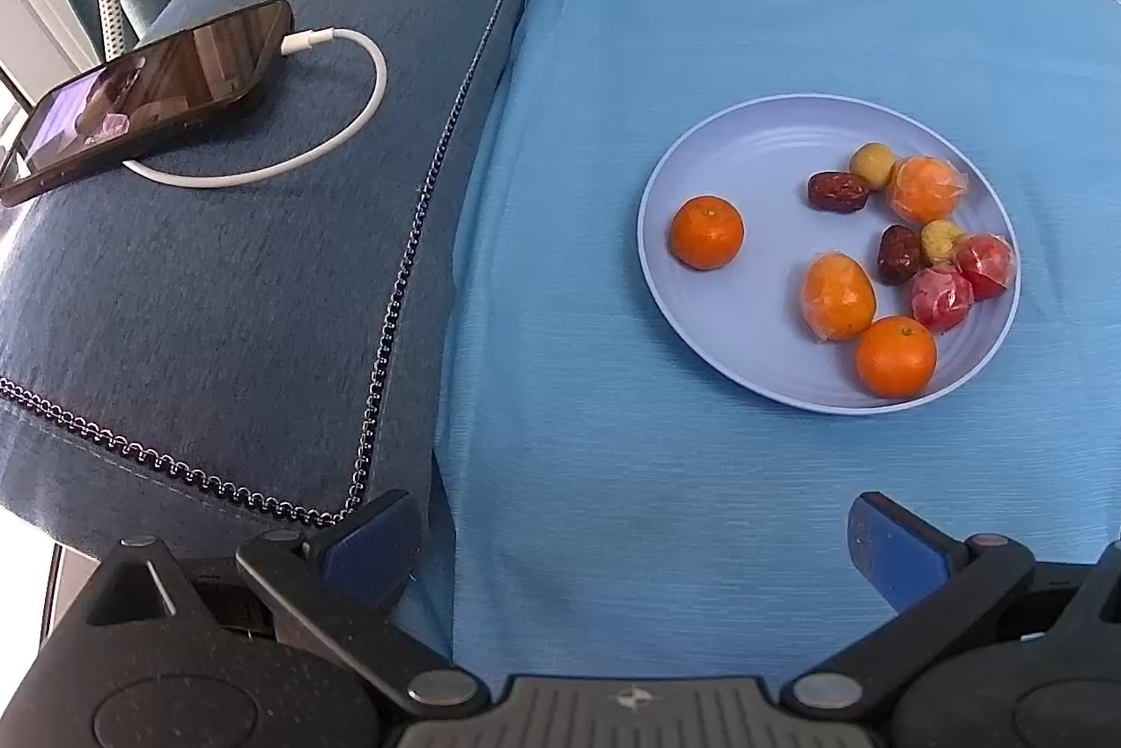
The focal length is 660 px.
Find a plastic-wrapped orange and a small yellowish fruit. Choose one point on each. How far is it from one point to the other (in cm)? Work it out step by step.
Plastic-wrapped orange: pixel (839, 297), depth ≈ 29.1 cm
Small yellowish fruit: pixel (872, 165), depth ≈ 33.7 cm
Gap in the image plane ≈ 8.5 cm
Depth gap = 33.7 - 29.1 = 4.6 cm
Distance = √(gap in the image plane² + depth gap²) = √(8.5² + 4.6²) = 9.7 cm
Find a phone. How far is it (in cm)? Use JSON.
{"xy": [148, 99], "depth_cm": 20.5}
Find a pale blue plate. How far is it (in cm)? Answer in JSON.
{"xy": [703, 306], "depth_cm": 32.3}
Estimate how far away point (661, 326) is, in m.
0.322
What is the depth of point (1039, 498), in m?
0.261
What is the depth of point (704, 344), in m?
0.310
